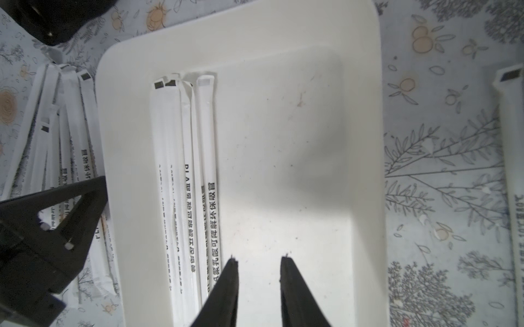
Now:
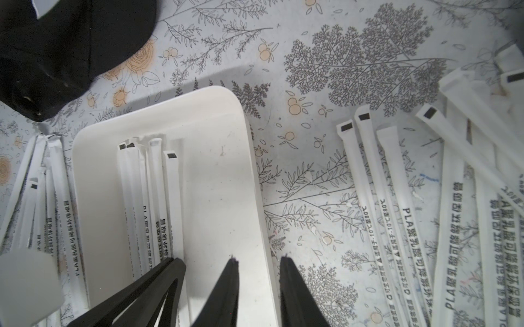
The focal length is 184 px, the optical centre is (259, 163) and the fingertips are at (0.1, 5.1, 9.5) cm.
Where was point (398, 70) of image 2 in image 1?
out of view
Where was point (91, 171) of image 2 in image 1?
[120, 111]
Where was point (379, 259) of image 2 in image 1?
[523, 268]
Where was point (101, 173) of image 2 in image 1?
[132, 118]
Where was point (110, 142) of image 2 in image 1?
[142, 76]
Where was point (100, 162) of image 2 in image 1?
[131, 102]
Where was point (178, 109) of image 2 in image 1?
[242, 32]
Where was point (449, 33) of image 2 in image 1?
out of view
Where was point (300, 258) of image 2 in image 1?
[396, 253]
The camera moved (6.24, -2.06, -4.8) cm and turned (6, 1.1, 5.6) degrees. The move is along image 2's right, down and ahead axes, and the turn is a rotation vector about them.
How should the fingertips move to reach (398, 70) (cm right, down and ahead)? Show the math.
Same point in image 1: out of view, so can't triangulate
Estimated depth ~ 15.7 cm
Right of the camera ~ 11.9 cm
Down from the camera ~ -7.4 cm
From the fingertips = (right, down, depth) - fingertips = (11.9, -7.4, 15.7) - (0.1, 5.1, 9.5) = (11.8, -12.5, 6.2) cm
Between the fingers? no
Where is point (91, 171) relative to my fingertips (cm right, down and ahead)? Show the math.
Same point in image 1: (120, 111)
Lens distortion: small, but non-square pixels can throw off triangulation
Estimated depth ~ 19.7 cm
Right of the camera = (x - centre x) * depth / focal length = (91 - 259) * 19.7 / 184 = -18.0 cm
Down from the camera = (y - centre y) * depth / focal length = (171 - 163) * 19.7 / 184 = 0.9 cm
From the fingertips = (right, down, depth) - fingertips = (-18.0, 0.9, 19.7) - (0.1, 5.1, 9.5) = (-18.1, -4.2, 10.2) cm
Between the fingers? no
